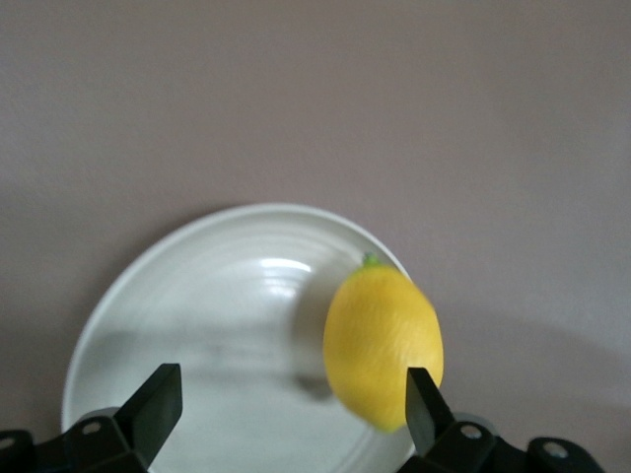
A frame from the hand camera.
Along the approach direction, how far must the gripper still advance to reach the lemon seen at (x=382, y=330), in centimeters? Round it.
2 cm forward.
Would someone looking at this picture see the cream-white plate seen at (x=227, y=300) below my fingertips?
No.
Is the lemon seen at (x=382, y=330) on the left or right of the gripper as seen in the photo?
For the lemon seen at (x=382, y=330), it's right.
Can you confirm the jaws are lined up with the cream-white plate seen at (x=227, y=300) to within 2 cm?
No
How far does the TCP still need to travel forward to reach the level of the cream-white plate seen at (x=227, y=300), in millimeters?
It's 25 mm.
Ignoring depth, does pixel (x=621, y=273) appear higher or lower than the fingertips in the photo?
In the photo, pixel (x=621, y=273) appears higher than the fingertips.
